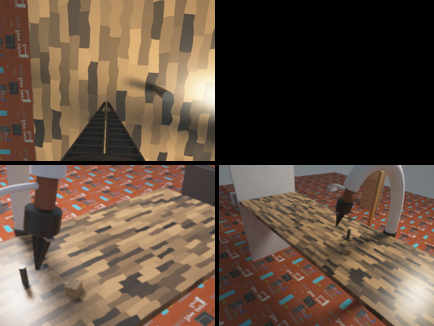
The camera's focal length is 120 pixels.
distance from camera to the point at (17, 55)?
A) 100.3 cm
B) 273.4 cm
C) 165.6 cm
D) 451.2 cm
Answer: A)
distance from camera to the point at (168, 33)?
A) 28.6 cm
B) 58.3 cm
Answer: A)
distance from camera to the point at (185, 23)?
A) 202.1 cm
B) 28.2 cm
C) 54.4 cm
D) 104.8 cm
Answer: B)
distance from camera to the cylinder @ (162, 93)?
A) 5.2 cm
B) 24.6 cm
C) 11.3 cm
D) 2.4 cm
Answer: B)
distance from camera to the point at (167, 10)?
A) 27.9 cm
B) 48.8 cm
Answer: A)
